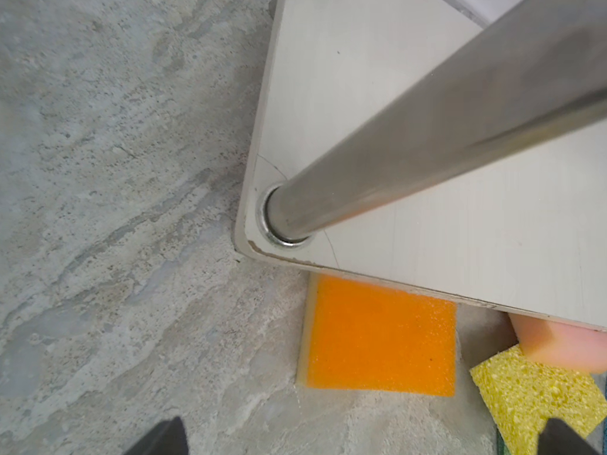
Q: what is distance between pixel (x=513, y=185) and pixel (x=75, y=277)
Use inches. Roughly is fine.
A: 11
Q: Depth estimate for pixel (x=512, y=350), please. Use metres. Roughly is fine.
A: 0.29
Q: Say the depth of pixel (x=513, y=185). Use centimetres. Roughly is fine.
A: 27
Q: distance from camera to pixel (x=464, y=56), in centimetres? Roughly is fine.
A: 8
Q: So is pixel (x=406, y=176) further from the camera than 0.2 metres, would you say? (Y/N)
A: N
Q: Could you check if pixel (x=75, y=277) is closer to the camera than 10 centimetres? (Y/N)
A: N
